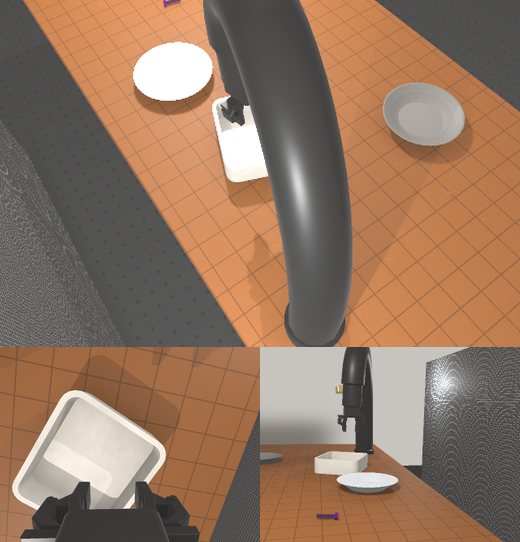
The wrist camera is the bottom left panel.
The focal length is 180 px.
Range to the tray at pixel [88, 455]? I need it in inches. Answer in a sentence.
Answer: The z-distance from the camera to the tray at pixel [88, 455] is 10.3 in.
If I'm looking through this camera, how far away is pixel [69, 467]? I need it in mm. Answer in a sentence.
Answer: Pixel [69, 467] appears at a camera distance of 263 mm.
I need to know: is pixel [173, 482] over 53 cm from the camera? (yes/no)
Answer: No.
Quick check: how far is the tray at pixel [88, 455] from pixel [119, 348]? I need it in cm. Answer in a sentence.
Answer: The distance separating the tray at pixel [88, 455] and pixel [119, 348] is roughly 15.2 cm.
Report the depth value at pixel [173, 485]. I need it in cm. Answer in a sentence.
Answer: The range from the camera to pixel [173, 485] is 28.6 cm.
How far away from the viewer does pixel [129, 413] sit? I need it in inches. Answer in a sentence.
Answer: Relative to the camera, pixel [129, 413] sits at a depth of 10.0 in.
